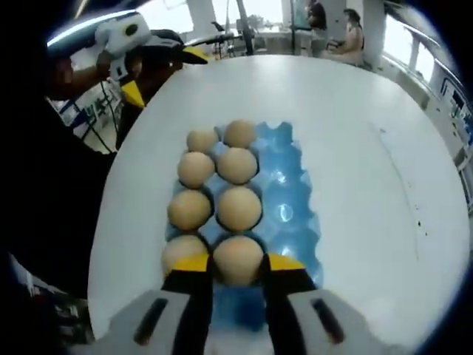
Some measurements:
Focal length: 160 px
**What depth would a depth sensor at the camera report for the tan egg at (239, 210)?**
0.121 metres

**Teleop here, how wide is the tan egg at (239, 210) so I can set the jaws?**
0.037 metres

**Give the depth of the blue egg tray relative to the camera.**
0.133 metres

